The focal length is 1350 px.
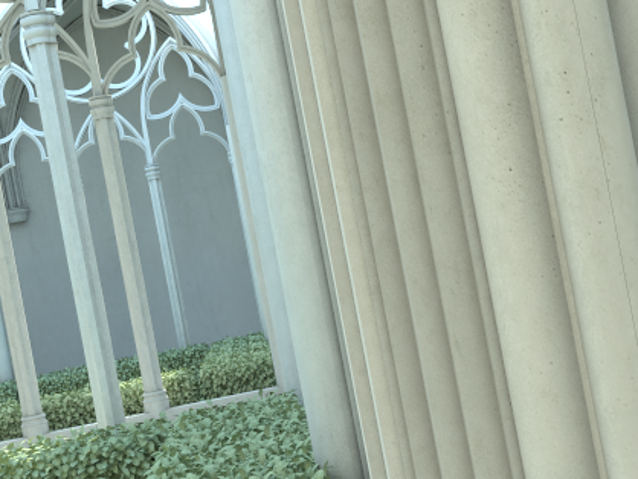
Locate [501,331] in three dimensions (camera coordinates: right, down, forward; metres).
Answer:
(0.27, 0.14, 1.99)

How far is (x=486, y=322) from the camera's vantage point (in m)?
2.01

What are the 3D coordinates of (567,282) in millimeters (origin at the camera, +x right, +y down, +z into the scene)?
(359, 63, 1941)

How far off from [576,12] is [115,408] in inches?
352

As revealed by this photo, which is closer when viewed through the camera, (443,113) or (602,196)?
(602,196)

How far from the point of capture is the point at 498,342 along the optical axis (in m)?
2.01

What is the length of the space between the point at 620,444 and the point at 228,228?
26032 mm

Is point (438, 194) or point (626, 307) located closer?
point (626, 307)

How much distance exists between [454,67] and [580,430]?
0.56 metres

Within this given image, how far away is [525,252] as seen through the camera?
1.95m

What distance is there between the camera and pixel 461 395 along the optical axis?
80.1 inches

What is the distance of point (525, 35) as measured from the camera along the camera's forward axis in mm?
1927

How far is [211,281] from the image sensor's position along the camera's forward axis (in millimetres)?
27750

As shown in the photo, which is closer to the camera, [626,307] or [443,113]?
[626,307]

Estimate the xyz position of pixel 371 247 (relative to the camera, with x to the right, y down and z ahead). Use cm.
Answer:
(8, 1, 212)

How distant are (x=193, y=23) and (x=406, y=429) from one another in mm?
22221

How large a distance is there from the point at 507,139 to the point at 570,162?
0.38ft

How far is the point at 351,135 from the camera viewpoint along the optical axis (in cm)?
213

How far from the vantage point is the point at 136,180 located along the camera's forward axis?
91.0 ft

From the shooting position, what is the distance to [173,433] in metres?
8.87

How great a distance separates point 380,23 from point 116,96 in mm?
21892
